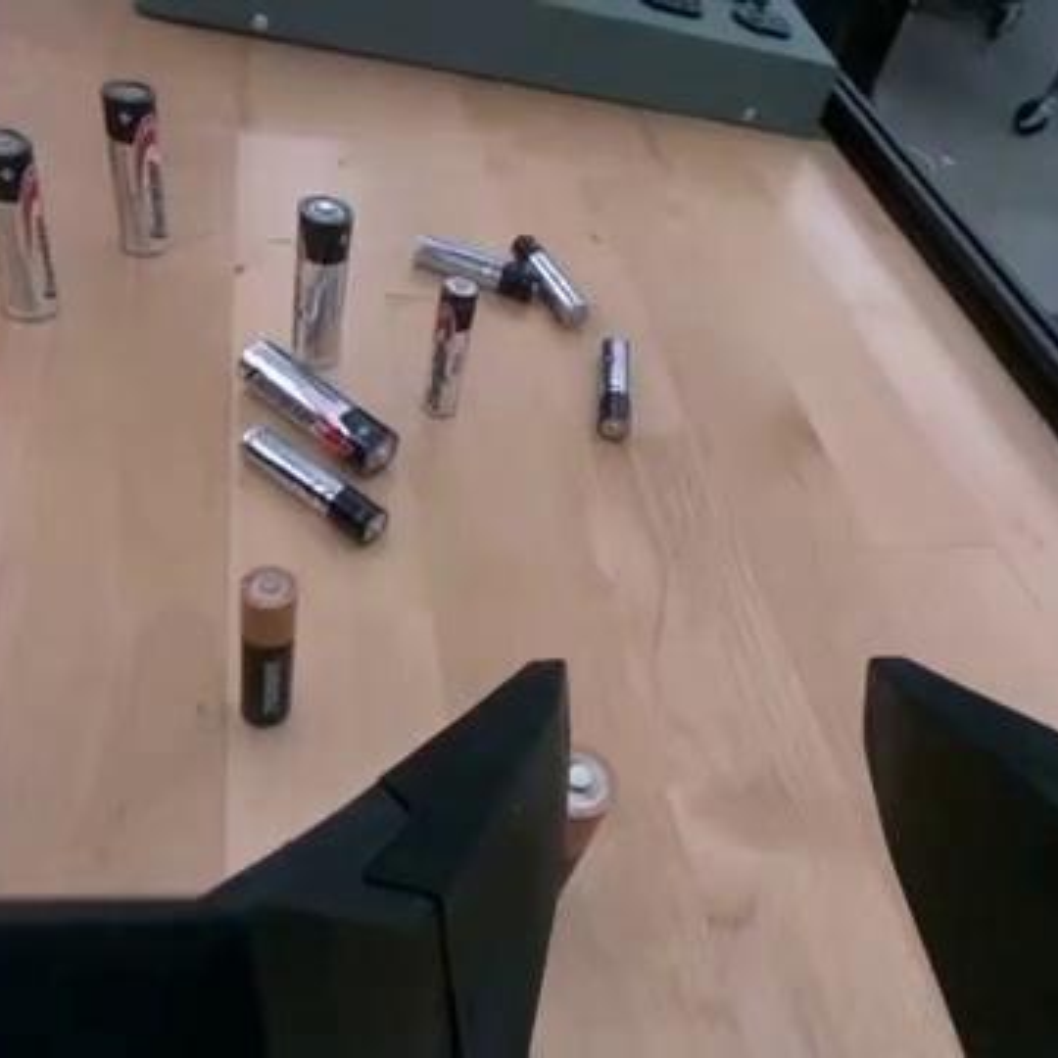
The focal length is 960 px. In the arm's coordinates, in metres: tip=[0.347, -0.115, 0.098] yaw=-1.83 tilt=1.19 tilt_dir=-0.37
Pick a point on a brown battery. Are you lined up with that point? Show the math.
Brown battery: pixel (592, 777)
Where the gripper would land if lowered straight down: (531, 1024)
Offset right in the image ≈ -0.002 m
Offset up in the image ≈ 0.021 m
Image right, in the arm's axes = (cos(yaw), sin(yaw)) = (cos(-1.83), sin(-1.83)) = (-0.256, -0.967)
Image up, in the arm's axes = (-sin(yaw), cos(yaw)) = (0.967, -0.256)
Move = offset right * image right + offset up * image up = -0.002 * (-0.256, -0.967) + 0.021 * (0.967, -0.256) = (0.021, -0.003) m
Target = tip + move = (0.347, -0.115) + (0.021, -0.003) = (0.368, -0.118) m
Length of the move = sqrt(0.021^2 + (-0.003)^2) = 0.021 m
Lined up (within 0.02 m)? 0.021 >= 0.02, so no
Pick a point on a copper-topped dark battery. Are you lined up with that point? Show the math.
Copper-topped dark battery: pixel (271, 589)
Where the gripper would land if lowered straight down: (531, 1024)
Offset right in the image ≈ -0.062 m
Offset up in the image ≈ 0.055 m
Image right, in the arm's axes = (cos(yaw), sin(yaw)) = (cos(-1.83), sin(-1.83)) = (-0.256, -0.967)
Image up, in the arm's axes = (-sin(yaw), cos(yaw)) = (0.967, -0.256)
Move = offset right * image right + offset up * image up = -0.062 * (-0.256, -0.967) + 0.055 * (0.967, -0.256) = (0.069, 0.046) m
Target = tip + move = (0.347, -0.115) + (0.069, 0.046) = (0.416, -0.069) m
Length of the move = sqrt(0.069^2 + 0.046^2) = 0.083 m
Lined up (within 0.02 m)? 0.083 >= 0.02, so no
